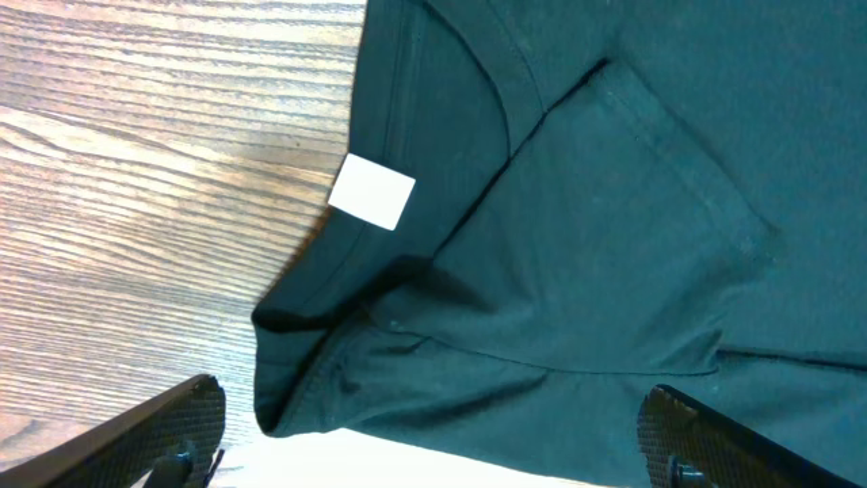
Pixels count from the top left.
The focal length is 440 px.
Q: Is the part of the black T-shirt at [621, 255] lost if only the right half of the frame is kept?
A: no
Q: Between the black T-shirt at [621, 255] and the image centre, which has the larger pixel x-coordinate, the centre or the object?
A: the object
